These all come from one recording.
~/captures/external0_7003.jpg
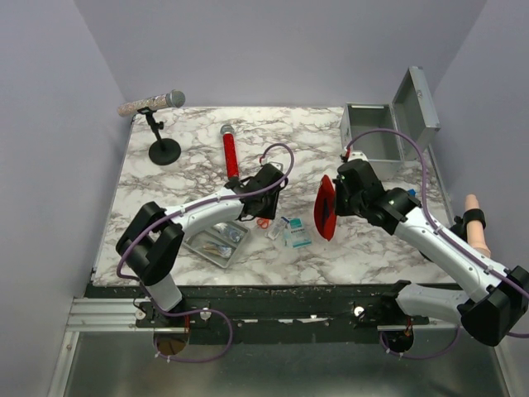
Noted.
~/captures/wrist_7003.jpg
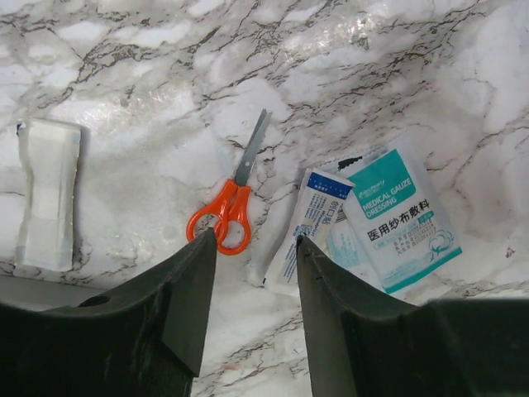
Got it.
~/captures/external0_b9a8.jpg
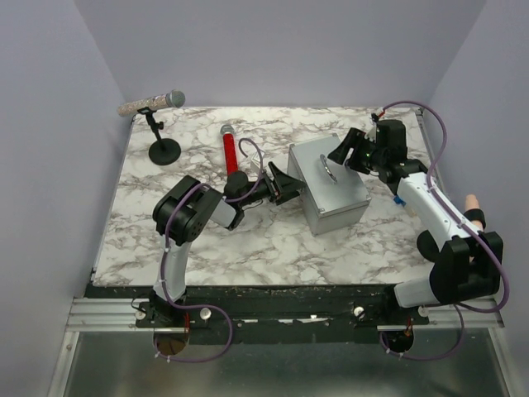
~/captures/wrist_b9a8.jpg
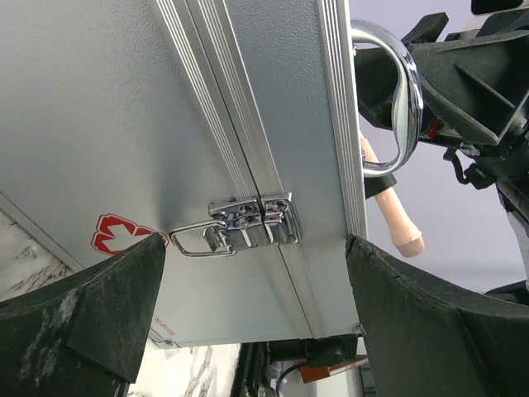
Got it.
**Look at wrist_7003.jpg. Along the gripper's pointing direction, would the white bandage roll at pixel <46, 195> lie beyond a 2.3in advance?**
no

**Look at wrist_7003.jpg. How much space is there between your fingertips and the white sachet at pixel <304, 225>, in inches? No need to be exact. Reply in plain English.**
From the fingertips, the distance to the white sachet at pixel <304, 225> comes to 2in.

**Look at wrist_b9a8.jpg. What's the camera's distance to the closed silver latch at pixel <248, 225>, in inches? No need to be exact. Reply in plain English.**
The closed silver latch at pixel <248, 225> has a depth from the camera of 5in.

